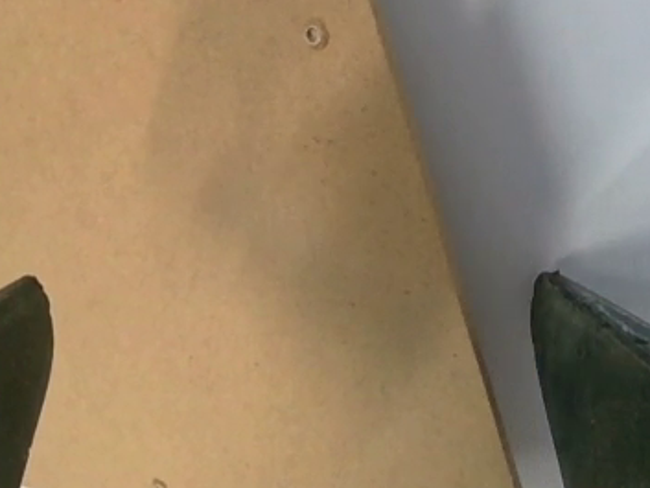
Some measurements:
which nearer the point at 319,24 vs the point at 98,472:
The point at 319,24.
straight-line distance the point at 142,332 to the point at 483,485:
10.1 centimeters.
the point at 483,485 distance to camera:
17.0 centimeters.
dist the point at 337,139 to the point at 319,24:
2.3 centimeters.
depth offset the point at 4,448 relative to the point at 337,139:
-3.2 centimeters.
